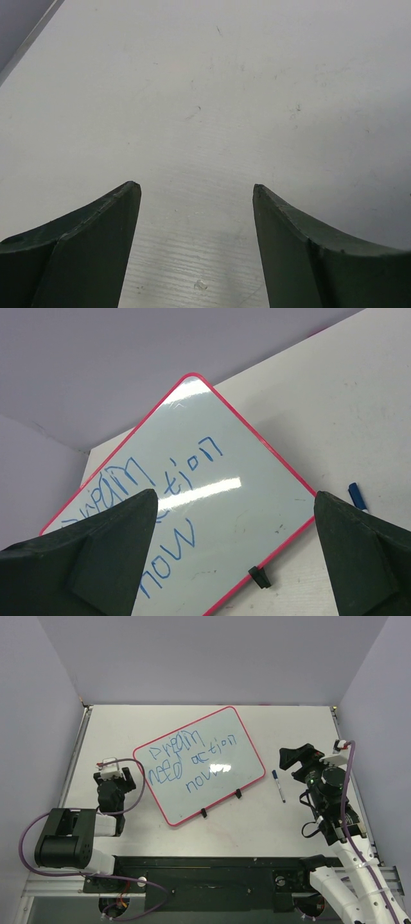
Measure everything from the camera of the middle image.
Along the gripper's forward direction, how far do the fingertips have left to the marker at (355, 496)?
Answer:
That'd be 12.9 cm.
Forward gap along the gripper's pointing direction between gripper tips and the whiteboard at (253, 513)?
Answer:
Still 11.9 cm.
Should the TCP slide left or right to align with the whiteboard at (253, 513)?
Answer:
For the whiteboard at (253, 513), it's right.
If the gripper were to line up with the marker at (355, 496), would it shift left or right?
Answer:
Hmm, right.
